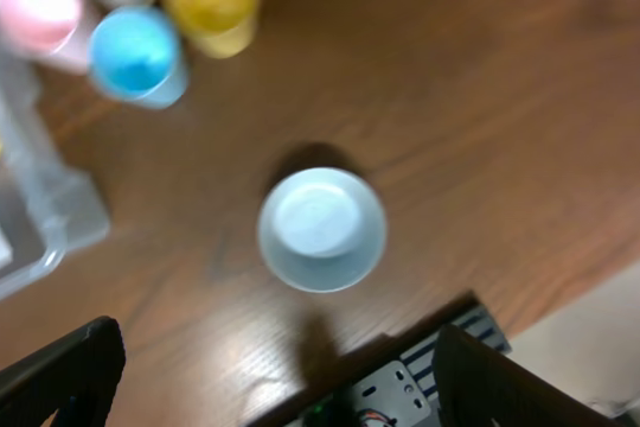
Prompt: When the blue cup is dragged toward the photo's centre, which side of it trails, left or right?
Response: Left.

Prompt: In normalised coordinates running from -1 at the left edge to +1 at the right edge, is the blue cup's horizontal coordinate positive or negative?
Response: Negative.

